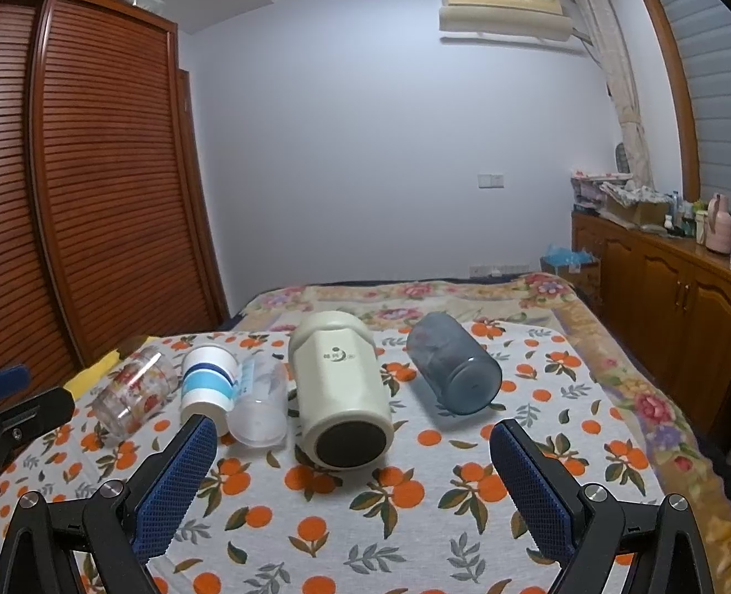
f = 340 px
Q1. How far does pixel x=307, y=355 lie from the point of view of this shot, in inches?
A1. Roughly 11.4 inches.

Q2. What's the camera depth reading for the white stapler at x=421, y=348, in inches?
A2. Not in view.

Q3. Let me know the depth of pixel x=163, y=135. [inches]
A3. Roughly 41.7 inches.

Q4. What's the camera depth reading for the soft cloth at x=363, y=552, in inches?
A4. Roughly 6.9 inches.

